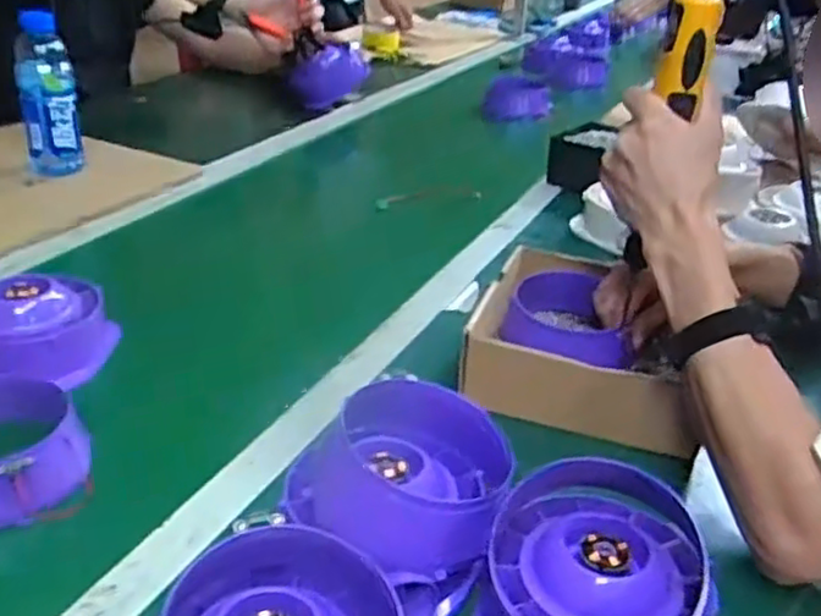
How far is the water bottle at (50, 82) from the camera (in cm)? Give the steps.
Endpoints: (33, 9), (61, 176)
Physical span ~ 22.4 cm
Span in pixels = sqrt((61 - 33)**2 + (176 - 9)**2) = 169 px
Focal length ~ 810 px
Depth = focal length * physical span / span in pixels = 810 * 22.4 / 169 = 107.4 cm
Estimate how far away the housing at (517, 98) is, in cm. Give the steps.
Endpoints: (482, 102), (552, 102)
Physical span ~ 13.1 cm
Span in pixels = 552 - 482 = 70 px
Depth = focal length * physical span / span in pixels = 810 * 13.1 / 70 = 151.6 cm
